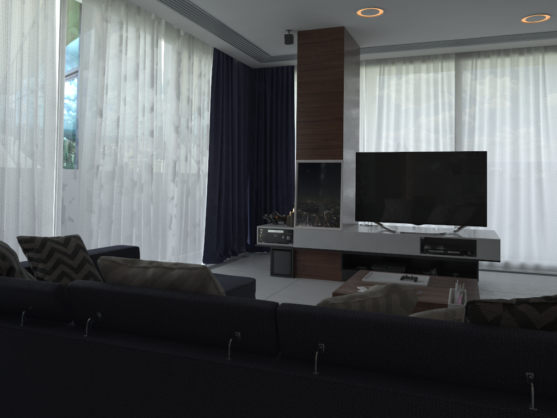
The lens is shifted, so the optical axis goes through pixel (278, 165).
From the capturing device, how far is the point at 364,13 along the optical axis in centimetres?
446

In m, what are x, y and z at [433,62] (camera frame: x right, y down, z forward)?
(1.92, -1.29, 5.96)

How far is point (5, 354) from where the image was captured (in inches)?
69.2

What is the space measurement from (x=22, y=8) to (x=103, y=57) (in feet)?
2.38

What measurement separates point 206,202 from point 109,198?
65.1 inches

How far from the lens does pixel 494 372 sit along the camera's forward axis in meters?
1.26

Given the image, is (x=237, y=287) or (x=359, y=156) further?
(x=359, y=156)

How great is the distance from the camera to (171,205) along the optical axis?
16.0 feet

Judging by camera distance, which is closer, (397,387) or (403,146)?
(397,387)

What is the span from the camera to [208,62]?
5.62 meters

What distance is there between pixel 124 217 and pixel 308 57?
2404 mm

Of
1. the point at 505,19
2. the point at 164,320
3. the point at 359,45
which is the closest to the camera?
the point at 164,320

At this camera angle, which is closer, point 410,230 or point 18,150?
point 18,150

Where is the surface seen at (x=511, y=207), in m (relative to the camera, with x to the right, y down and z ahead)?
(2.70, 0.48, 5.58)

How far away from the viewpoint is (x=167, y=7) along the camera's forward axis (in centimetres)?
438

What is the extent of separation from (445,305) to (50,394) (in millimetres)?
1913

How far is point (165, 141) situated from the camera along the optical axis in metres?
4.83

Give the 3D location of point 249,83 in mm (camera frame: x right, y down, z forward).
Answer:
(-399, -1154, 6718)

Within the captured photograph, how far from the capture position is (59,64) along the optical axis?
3742mm

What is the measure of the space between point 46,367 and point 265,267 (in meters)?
3.87

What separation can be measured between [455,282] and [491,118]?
314cm

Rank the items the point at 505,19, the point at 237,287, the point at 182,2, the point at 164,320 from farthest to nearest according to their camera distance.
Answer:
1. the point at 505,19
2. the point at 182,2
3. the point at 237,287
4. the point at 164,320

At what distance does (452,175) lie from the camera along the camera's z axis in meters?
4.56
